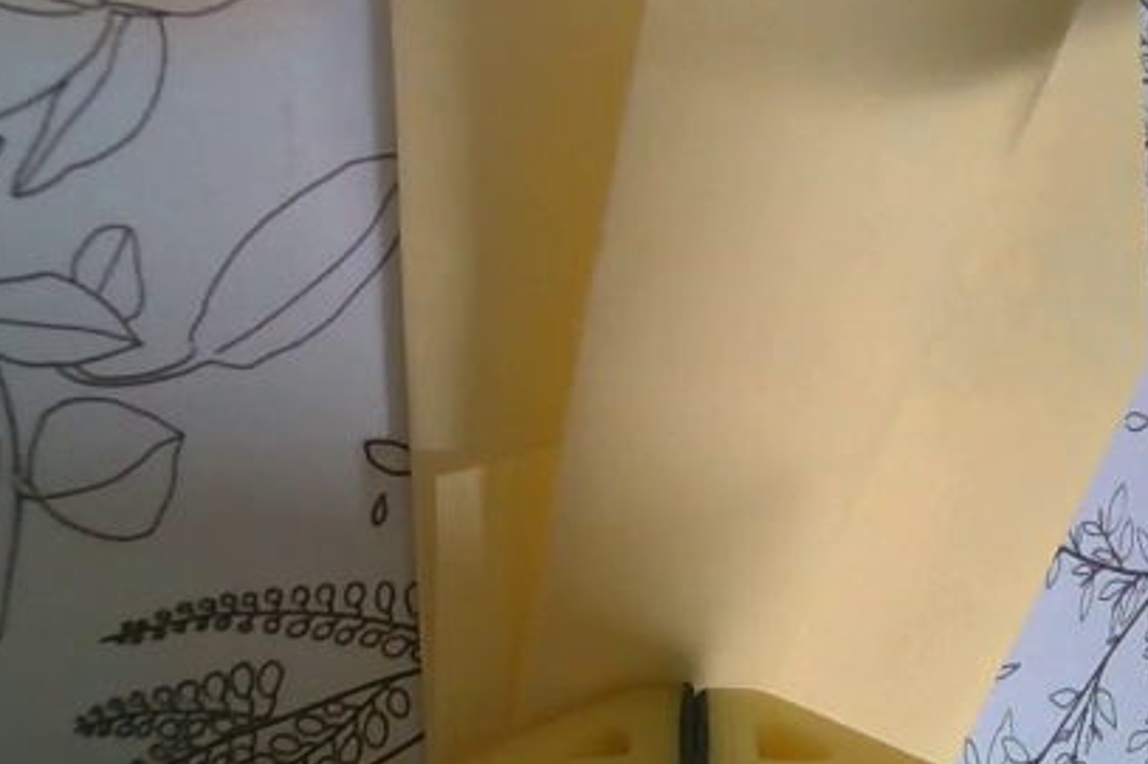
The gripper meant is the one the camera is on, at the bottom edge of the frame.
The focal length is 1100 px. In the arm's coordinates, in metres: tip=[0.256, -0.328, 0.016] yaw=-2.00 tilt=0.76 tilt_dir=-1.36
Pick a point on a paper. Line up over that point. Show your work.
Paper: at (830, 229)
Going straight down, the gripper lands at: (666, 732)
Error right in the picture ≈ 0.016 m
Error up in the picture ≈ 0.045 m
Picture right, in the arm's axes = (cos(yaw), sin(yaw)) = (cos(-2.00), sin(-2.00)) = (-0.416, -0.909)
Picture up, in the arm's axes = (-sin(yaw), cos(yaw)) = (0.909, -0.416)
Move = error right · picture right + error up · picture up = 0.016 · (-0.416, -0.909) + 0.045 · (0.909, -0.416) = (0.034, -0.033) m
New position = tip + move = (0.256, -0.328) + (0.034, -0.033) = (0.290, -0.361) m
Length of the move = √(0.034² + (-0.033)²) = 0.047 m
Lined up to begin with (within 0.02 m)? 0.047 ≥ 0.02, so no
